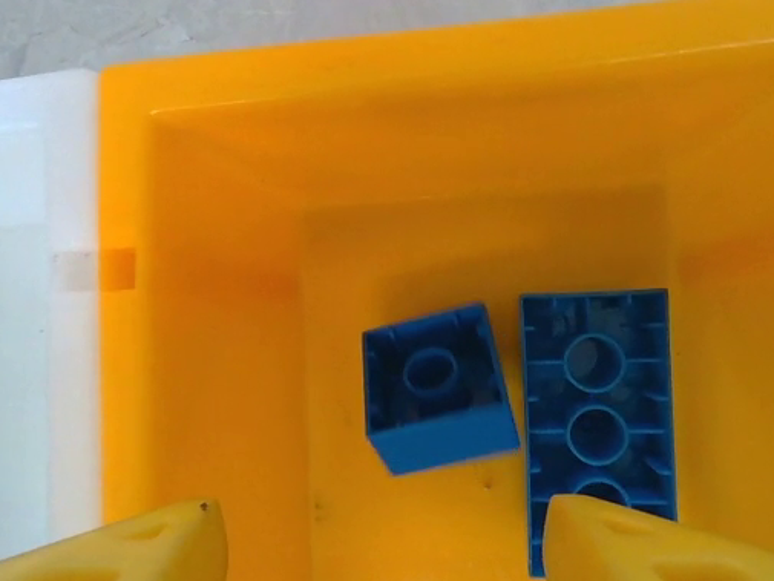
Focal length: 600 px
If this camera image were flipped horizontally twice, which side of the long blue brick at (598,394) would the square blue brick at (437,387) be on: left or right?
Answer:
left
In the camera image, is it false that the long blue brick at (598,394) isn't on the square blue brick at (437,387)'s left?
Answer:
no
